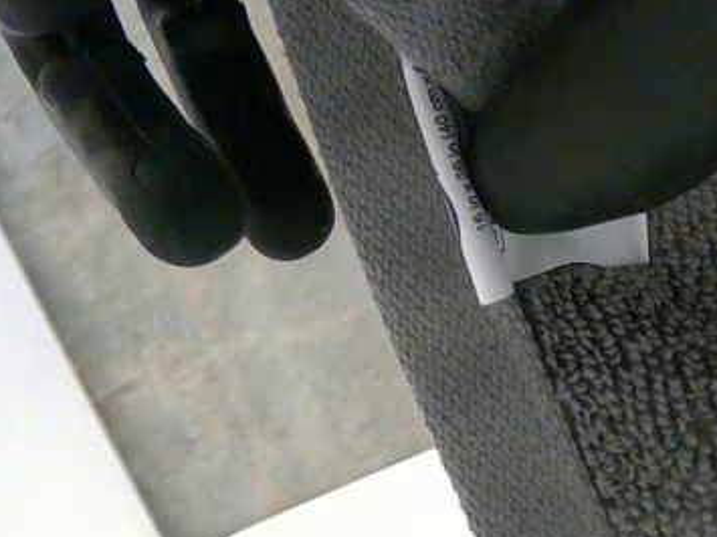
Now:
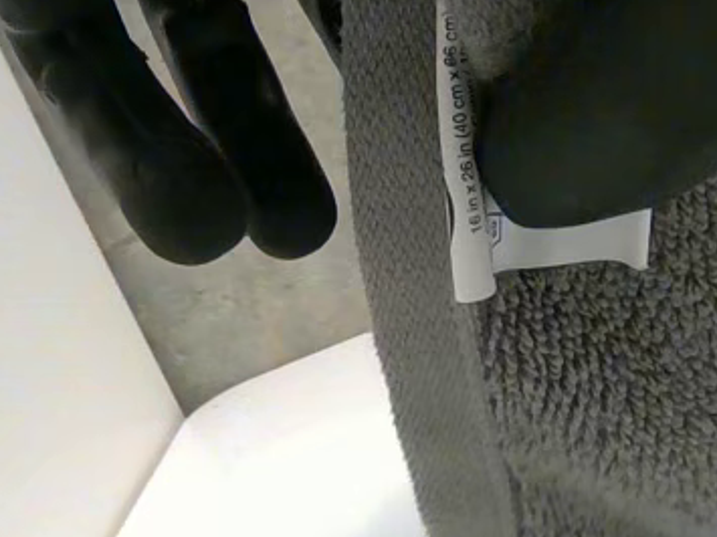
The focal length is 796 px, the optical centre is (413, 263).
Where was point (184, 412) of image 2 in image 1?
out of view
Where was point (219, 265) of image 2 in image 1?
[211, 413]
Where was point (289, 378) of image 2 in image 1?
[283, 531]
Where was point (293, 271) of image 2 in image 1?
[287, 415]
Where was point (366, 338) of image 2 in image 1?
[365, 480]
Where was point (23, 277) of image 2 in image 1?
[3, 452]
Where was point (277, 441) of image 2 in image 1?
out of view
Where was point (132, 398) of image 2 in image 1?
out of view
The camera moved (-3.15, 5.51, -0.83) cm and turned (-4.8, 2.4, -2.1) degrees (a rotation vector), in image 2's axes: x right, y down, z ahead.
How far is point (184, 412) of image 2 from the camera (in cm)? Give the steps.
Match in image 1: out of view, so can't triangulate
Estimated depth ≈ 62.7 cm
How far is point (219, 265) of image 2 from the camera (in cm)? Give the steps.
Match in image 1: (211, 413)
Lens distortion: small
Corrected for the turn = (211, 413) rotated by (4.8, -2.4, 2.1) degrees = (174, 338)
Shift in y = 338 - 265 = 73 px
Pixels from centre = 338 - 263 = 75 px
Depth = (focal length · move down - pixels from centre · move ahead) / shift = (796 · 5.51 - 75 · (-0.83)) / 73 = (4385.96 - (-62.25)) / 73 = 4448.21 / 73 = 60.9 cm
